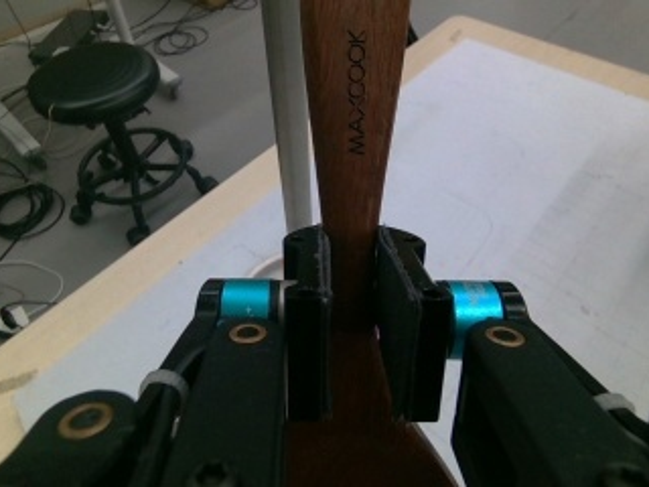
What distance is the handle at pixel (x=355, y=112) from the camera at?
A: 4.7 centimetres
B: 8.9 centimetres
B: 8.9 centimetres
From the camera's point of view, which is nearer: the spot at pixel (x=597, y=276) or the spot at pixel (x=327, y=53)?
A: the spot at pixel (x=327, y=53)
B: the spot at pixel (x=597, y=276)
A: the spot at pixel (x=327, y=53)
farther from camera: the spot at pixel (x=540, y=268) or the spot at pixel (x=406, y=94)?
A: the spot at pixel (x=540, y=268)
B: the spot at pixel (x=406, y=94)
B: the spot at pixel (x=406, y=94)
